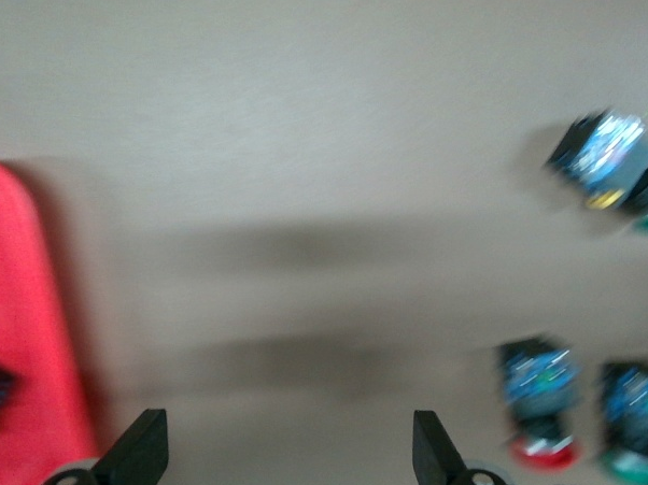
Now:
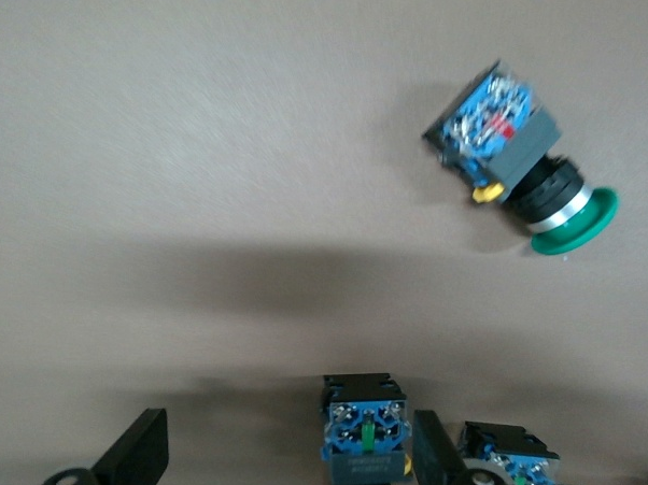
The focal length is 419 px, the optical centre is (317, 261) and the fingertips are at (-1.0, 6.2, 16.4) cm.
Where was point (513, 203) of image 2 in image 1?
[623, 206]
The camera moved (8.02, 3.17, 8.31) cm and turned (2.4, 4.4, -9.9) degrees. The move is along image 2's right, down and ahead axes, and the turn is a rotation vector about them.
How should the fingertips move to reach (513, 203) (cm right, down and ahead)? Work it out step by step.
In image 1: (623, 206)
Lens distortion: small
Without the rotation = (623, 206) rotated by (-2.4, -4.4, 9.9) degrees = (579, 274)
Disparity in y = 274 − 203 = 71 px
Pixels from centre = 274 − 261 = 13 px
Depth = (focal length × move down − pixels from centre × move ahead) / disparity = (419 × 3.17 − 13 × 8.31) / 71 = (1328.23 − 108.03) / 71 = 1220.2 / 71 = 17.2 cm
Right of the camera = (x − centre x) × depth / focal length = (513 − 317) × 17.2 / 419 = 8.0 cm
Down from the camera = (y − centre y) × depth / focal length = (203 − 261) × 17.2 / 419 = -2.4 cm
Offset = (right, down, depth) − fingertips = (8.0, -2.4, 17.2) − (-1.0, 6.2, 16.4) = (9.0, -8.6, 0.8) cm
Would closing now pinch that exact spot? no
